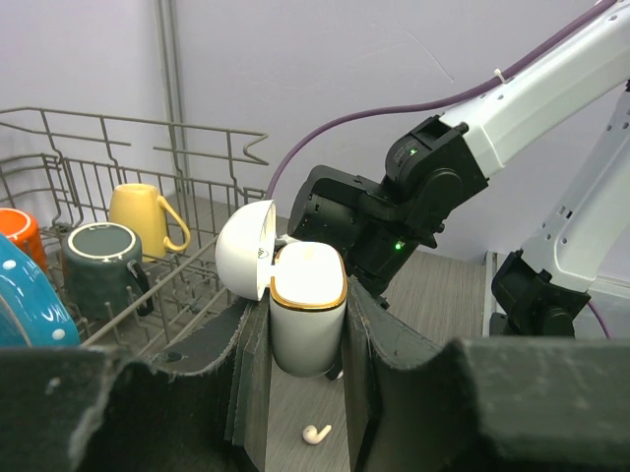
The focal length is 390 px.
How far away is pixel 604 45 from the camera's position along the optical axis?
0.288m

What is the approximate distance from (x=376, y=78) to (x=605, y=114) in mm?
368

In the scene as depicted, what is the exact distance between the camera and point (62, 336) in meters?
0.269

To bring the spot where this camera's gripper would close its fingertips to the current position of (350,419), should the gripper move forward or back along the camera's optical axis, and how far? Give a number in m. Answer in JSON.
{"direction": "back", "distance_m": 0.049}

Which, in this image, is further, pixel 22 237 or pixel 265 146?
pixel 265 146

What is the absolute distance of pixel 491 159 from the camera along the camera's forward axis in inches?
12.39

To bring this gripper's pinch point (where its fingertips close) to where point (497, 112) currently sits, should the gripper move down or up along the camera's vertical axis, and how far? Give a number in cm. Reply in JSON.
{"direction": "up", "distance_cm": 11.8}

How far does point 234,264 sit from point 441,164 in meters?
0.251

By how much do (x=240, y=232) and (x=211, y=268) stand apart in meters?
0.522

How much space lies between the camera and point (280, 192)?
859 millimetres

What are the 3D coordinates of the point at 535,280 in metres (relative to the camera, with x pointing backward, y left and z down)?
(-0.399, -0.229, 0.044)

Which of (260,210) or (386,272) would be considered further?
(386,272)

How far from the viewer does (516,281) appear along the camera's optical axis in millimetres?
425

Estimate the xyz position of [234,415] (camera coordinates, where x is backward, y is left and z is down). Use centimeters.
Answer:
(-6.8, 1.4, 3.2)

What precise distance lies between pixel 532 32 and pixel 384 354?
690 millimetres

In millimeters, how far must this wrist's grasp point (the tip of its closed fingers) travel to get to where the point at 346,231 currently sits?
194

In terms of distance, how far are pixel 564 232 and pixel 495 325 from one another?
7.60 inches

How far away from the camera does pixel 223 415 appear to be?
60 millimetres

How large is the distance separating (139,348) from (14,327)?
225 millimetres

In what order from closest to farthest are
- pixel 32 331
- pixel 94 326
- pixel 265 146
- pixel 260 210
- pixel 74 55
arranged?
pixel 260 210 → pixel 32 331 → pixel 94 326 → pixel 74 55 → pixel 265 146

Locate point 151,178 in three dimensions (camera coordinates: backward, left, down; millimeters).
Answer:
(-877, 376, -136)

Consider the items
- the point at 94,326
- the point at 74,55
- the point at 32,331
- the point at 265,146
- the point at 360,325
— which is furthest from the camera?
the point at 265,146

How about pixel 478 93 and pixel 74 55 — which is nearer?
pixel 478 93

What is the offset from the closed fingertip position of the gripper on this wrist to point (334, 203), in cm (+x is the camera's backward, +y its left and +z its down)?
(-18.5, -1.9, -4.8)

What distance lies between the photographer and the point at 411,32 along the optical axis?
2.113ft

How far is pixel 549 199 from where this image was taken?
67.2cm

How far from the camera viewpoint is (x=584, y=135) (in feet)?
2.021
